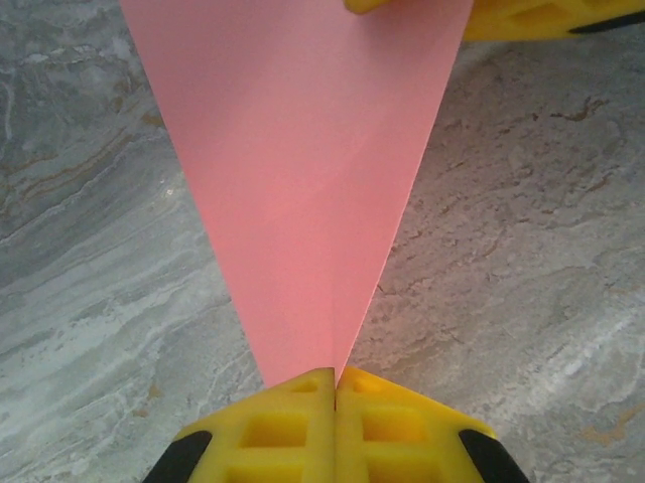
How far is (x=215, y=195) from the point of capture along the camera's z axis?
0.404ft

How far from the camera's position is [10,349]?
0.13 m

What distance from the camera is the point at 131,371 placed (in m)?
0.12

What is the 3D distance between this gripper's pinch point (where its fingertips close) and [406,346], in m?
0.03

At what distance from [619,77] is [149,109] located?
0.14 meters

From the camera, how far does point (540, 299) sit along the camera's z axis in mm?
109

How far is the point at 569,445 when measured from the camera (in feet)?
0.34

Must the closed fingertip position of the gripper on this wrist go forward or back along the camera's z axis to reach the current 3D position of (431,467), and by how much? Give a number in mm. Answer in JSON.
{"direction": "back", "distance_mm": 36}

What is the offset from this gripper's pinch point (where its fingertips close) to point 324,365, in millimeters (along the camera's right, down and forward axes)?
(-2, 0, 19)

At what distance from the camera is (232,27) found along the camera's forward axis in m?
0.13

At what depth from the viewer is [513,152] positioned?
0.11m

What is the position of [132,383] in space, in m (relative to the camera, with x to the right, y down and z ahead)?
(-0.060, 0.044, 0.121)

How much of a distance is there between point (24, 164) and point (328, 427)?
137 millimetres

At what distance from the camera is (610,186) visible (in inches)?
4.32

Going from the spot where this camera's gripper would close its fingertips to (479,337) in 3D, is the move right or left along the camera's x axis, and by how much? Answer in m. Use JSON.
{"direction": "right", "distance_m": 0.041}

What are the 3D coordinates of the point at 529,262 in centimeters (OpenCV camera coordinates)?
(5.7, 0.6, 11.0)

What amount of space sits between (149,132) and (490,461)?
0.421ft

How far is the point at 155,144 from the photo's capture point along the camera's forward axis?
0.420 ft

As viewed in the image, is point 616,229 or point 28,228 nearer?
point 616,229

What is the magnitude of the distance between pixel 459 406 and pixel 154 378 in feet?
0.29

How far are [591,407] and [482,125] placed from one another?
0.273ft

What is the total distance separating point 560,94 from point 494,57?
2.2cm

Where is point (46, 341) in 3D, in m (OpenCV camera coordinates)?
(-0.090, 0.032, 0.126)
